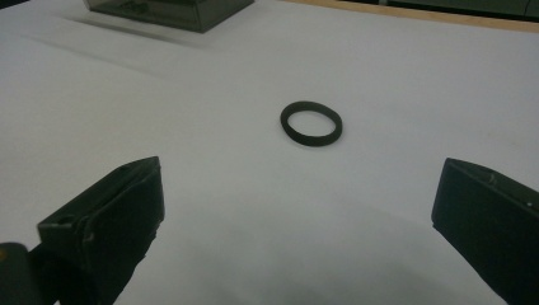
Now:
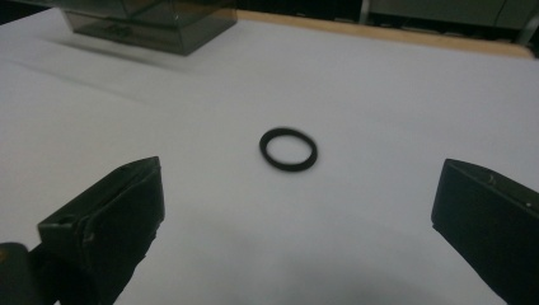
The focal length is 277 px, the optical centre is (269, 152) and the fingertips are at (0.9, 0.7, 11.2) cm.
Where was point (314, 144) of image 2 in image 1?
[339, 119]
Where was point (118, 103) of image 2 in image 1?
[135, 78]
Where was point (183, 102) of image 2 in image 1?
[201, 77]
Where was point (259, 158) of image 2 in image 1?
[280, 131]
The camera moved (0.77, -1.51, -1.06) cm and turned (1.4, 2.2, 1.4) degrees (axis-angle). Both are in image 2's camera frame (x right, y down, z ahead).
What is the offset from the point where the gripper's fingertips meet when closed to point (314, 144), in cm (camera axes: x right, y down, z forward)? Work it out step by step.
Match in image 1: (339, 119)
Lens distortion: small
With the camera's turn undone = (339, 119) rotated by (-1.4, -2.2, -1.4) degrees = (327, 125)
Parallax in y = 125 - 144 = -19 px
Pixels from centre = 125 - 152 = -27 px
Depth = (focal length * move down - pixels from centre * move ahead) / parallax = (277 * (-1.51) - (-27) * (-1.06)) / (-19) = (-418.27 - 28.62) / (-19) = -446.89 / (-19) = 23.5 cm
Right of the camera = (x - centre x) * depth / focal length = (314 - 269) * 23.5 / 277 = 3.8 cm
Down from the camera = (y - centre y) * depth / focal length = (144 - 152) * 23.5 / 277 = -0.7 cm
Offset = (right, down, depth) - fingertips = (3.8, -0.7, 23.5) - (0.9, 0.7, 11.2) = (2.9, -1.4, 12.3) cm
Between the fingers? no
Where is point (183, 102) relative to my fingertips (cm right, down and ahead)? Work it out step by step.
Match in image 1: (201, 77)
Lens distortion: small
With the camera's turn undone = (201, 77) rotated by (-1.4, -2.2, -1.4) degrees = (188, 85)
Parallax in y = 85 - 102 = -17 px
Pixels from centre = 85 - 152 = -67 px
Depth = (focal length * move down - pixels from centre * move ahead) / parallax = (277 * (-1.51) - (-67) * (-1.06)) / (-17) = (-418.27 - 71.02) / (-17) = -489.29 / (-17) = 28.8 cm
Right of the camera = (x - centre x) * depth / focal length = (183 - 269) * 28.8 / 277 = -8.9 cm
Down from the camera = (y - centre y) * depth / focal length = (102 - 152) * 28.8 / 277 = -5.2 cm
Offset = (right, down, depth) - fingertips = (-8.9, -5.2, 28.8) - (0.9, 0.7, 11.2) = (-9.8, -5.9, 17.6) cm
Between the fingers? no
